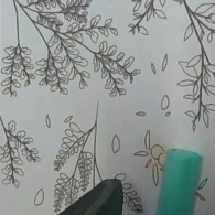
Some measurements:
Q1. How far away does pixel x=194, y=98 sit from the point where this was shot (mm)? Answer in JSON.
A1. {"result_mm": 151}

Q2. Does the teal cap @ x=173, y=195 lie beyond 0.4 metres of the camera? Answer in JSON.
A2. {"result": false}

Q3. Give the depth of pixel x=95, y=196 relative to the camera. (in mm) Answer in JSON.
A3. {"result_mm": 128}

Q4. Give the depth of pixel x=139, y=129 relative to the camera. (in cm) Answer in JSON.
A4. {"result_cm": 15.7}

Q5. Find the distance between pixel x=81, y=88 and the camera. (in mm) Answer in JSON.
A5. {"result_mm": 164}

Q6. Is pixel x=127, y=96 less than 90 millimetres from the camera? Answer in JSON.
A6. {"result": false}

